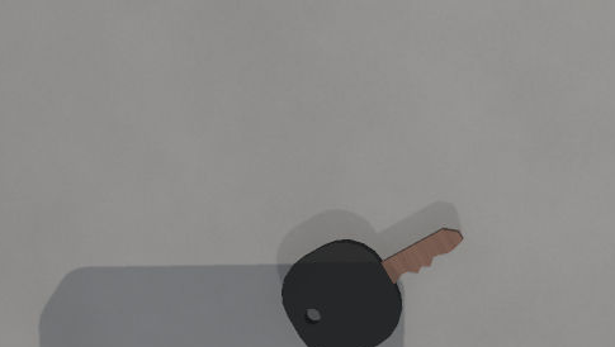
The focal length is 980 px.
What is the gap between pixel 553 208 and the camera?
0.227 meters

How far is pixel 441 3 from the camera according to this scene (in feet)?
0.736

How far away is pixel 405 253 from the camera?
23.3cm

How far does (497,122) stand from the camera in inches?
8.91

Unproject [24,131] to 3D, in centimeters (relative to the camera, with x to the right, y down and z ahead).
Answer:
(-7.3, -1.1, 25.2)

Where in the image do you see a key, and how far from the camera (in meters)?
(354, 293), 0.237 meters

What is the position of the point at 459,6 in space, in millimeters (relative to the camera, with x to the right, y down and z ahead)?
(35, -39, 224)

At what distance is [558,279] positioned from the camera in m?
0.229

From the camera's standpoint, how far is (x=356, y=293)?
0.237 metres

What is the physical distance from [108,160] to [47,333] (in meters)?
0.050

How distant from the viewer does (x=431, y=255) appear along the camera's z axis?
9.13 inches

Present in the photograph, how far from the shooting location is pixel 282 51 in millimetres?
234
